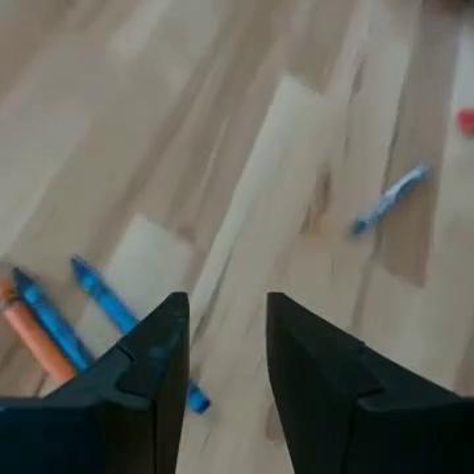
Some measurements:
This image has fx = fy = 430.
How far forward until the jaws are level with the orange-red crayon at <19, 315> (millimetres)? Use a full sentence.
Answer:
Projected onto the approach axis, the distance from the fingertips to the orange-red crayon at <19, 315> comes to 63 millimetres.
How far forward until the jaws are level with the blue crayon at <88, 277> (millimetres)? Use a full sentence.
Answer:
Projected onto the approach axis, the distance from the fingertips to the blue crayon at <88, 277> comes to 83 millimetres.
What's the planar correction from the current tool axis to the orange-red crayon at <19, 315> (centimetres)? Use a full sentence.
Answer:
To line the gripper up with the orange-red crayon at <19, 315> in its own frame, it should move 8.4 centimetres left and 3.7 centimetres down.
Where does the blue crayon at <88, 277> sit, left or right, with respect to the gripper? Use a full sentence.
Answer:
To reach the blue crayon at <88, 277>, the hand has to go left.
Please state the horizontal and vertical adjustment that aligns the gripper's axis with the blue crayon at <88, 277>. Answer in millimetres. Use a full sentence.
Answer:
Aligning the claw with the blue crayon at <88, 277> in the tool frame takes 58 millimetres left and 28 millimetres down.
